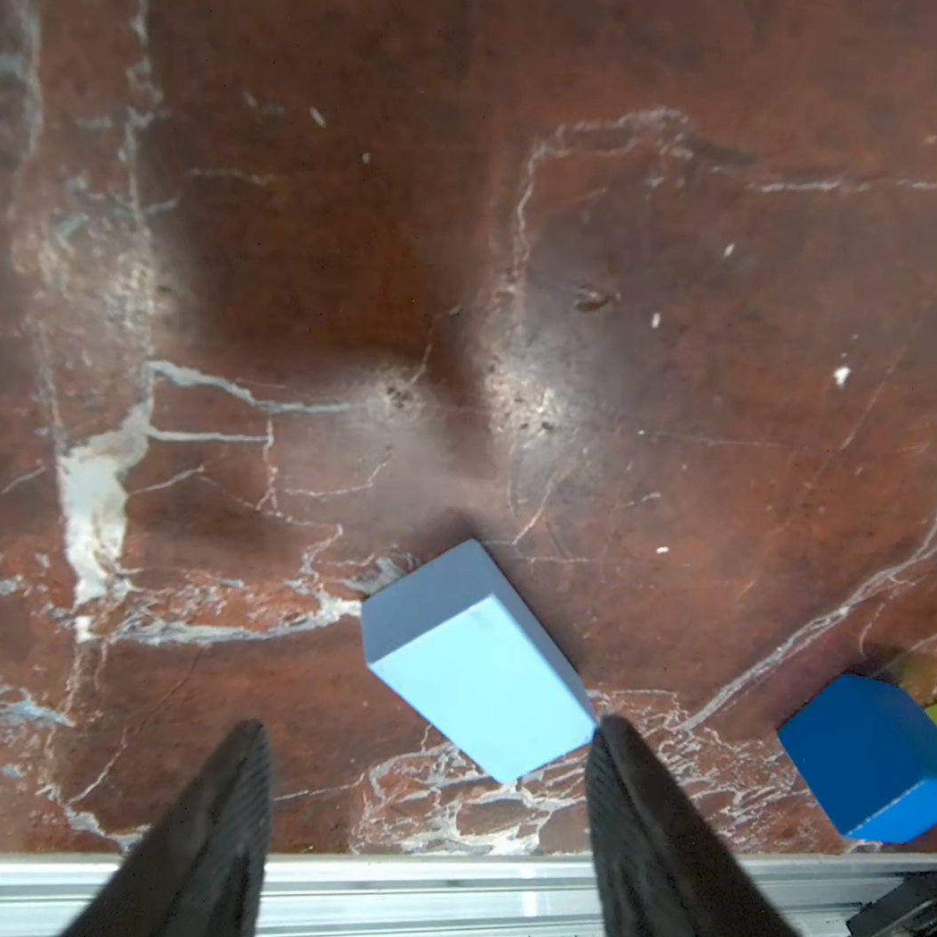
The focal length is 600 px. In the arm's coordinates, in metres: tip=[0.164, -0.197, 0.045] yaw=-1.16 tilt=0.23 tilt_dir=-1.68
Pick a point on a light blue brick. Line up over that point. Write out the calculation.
Light blue brick: at (478, 665)
Spot straight below the gripper: (405, 609)
Error right in the image ≈ 0.014 m
Error up in the image ≈ -0.014 m
Image right, in the arm's axes = (cos(yaw), sin(yaw)) = (cos(-1.16), sin(-1.16)) = (0.399, -0.917)
Image up, in the arm's axes = (-sin(yaw), cos(yaw)) = (0.917, 0.399)
Move = error right · image right + error up · image up = 0.014 · (0.399, -0.917) + (-0.014) · (0.917, 0.399) = (-0.007, -0.018) m
New position = tip + move = (0.164, -0.197) + (-0.007, -0.018) = (0.157, -0.215) m
Length of the move = √((-0.007)² + (-0.018)²) = 0.019 m
Lined up to begin with (within 0.02 m)? 0.019 < 0.02, so yes
